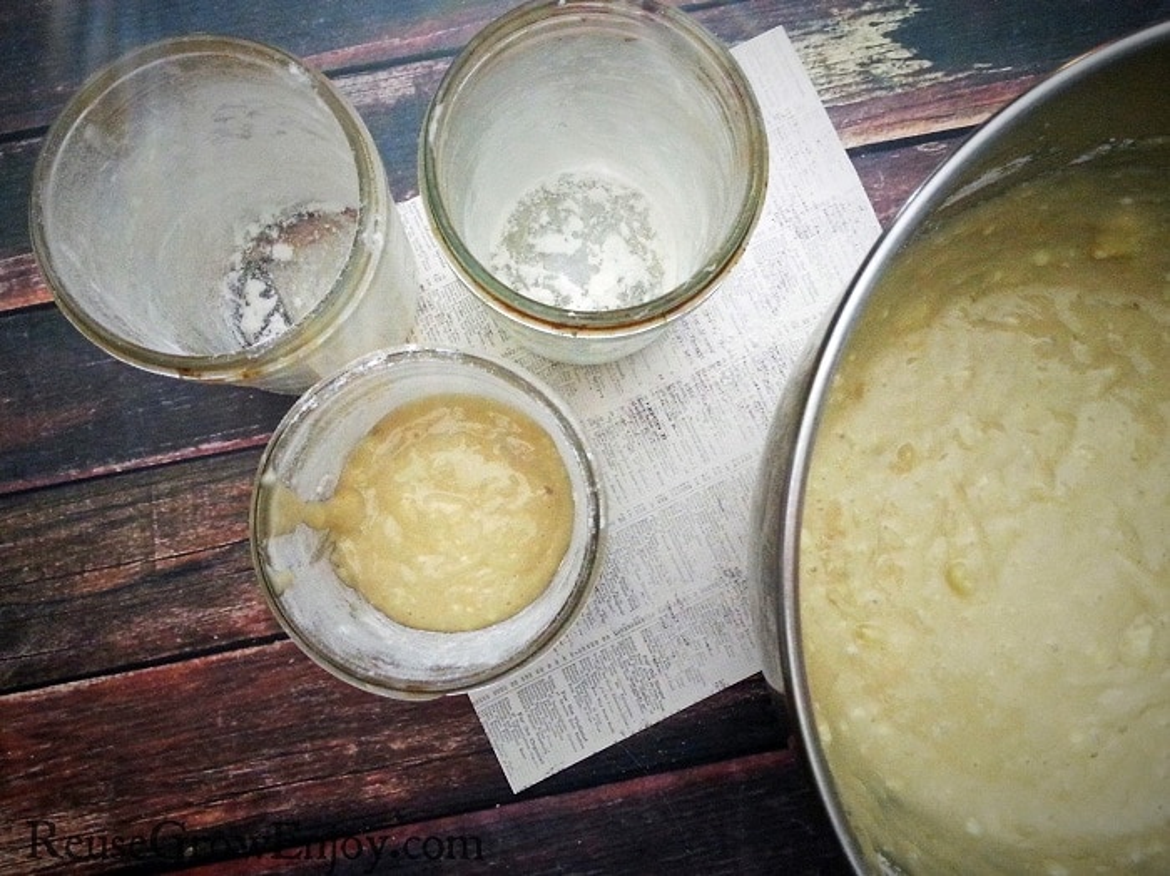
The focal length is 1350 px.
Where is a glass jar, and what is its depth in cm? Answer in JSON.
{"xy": [223, 218], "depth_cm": 39.0}
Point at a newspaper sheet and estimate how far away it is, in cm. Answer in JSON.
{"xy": [676, 445], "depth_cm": 39.1}
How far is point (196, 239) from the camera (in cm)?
38.7
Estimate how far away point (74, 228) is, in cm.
34.7
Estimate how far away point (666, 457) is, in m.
0.391
